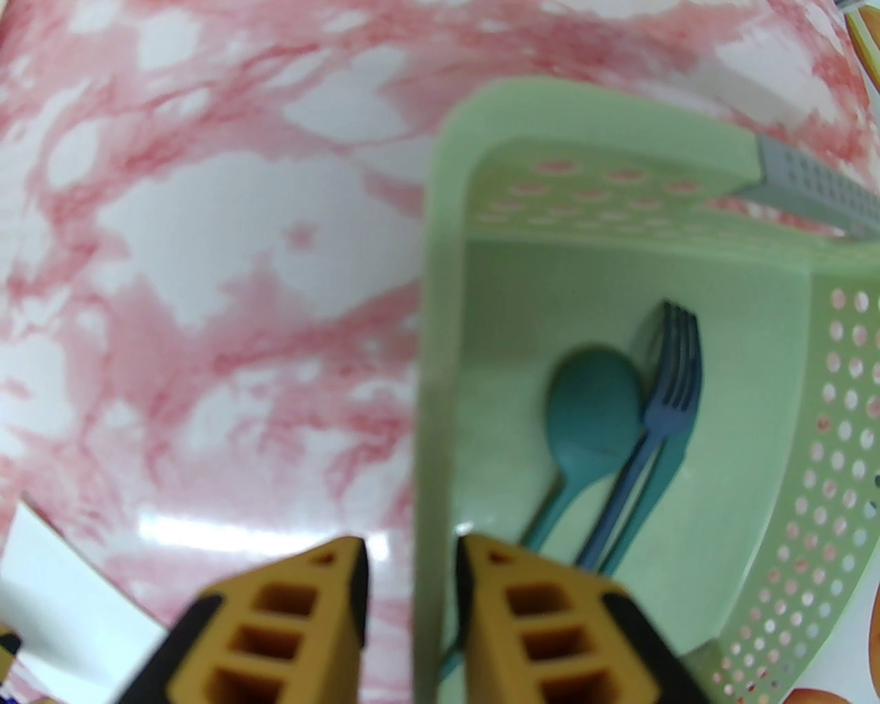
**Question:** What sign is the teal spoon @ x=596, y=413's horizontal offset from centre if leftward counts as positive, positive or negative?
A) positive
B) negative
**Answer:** B

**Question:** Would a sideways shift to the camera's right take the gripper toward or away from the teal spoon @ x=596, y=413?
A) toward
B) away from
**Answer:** A

